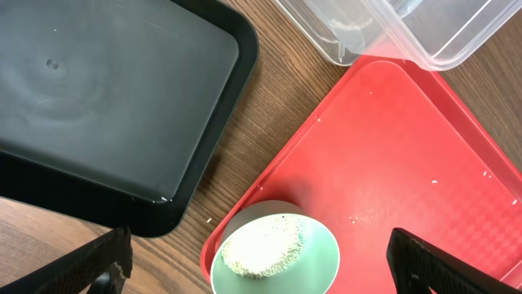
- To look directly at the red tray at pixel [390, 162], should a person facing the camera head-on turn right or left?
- left
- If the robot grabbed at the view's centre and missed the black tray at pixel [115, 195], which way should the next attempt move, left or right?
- left
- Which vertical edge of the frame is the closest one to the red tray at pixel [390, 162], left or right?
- right
